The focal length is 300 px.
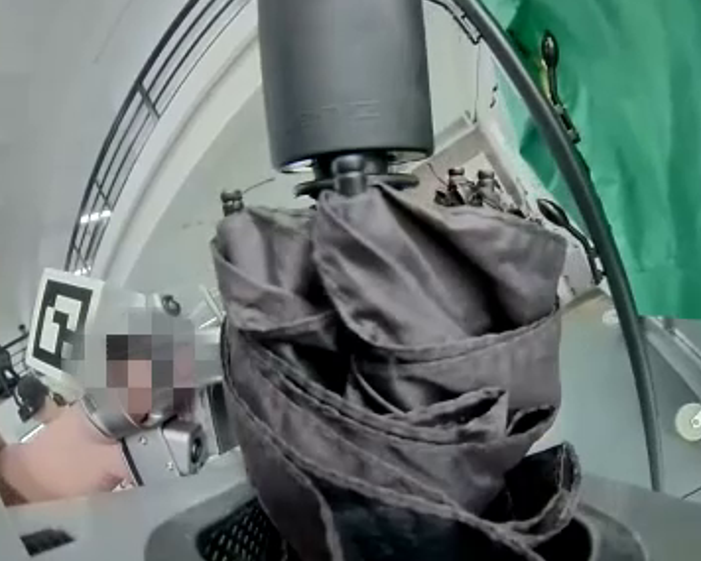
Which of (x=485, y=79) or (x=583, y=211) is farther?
(x=485, y=79)

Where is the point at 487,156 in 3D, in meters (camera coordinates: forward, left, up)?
(5.682, -2.804, 2.696)

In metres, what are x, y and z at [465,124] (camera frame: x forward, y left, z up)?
(5.885, -2.413, 3.479)

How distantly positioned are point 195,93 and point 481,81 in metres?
4.234

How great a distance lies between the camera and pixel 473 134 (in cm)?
576.8

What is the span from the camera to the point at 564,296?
2.213 m

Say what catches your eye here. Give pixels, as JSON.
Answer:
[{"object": "cloth", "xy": [377, 406]}]

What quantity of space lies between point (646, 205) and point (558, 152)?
0.529 feet

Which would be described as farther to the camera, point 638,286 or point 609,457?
point 609,457

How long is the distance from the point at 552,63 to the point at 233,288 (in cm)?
34.2

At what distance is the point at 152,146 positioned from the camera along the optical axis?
2.215 m

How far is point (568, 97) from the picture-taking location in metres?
0.304

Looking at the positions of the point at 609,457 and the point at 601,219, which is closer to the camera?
the point at 601,219

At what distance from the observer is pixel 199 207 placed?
2.992 m

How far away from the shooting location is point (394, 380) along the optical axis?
6.5 centimetres

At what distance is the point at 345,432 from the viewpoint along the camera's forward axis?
0.062m

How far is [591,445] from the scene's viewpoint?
2.686ft

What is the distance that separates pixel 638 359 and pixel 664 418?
0.975m
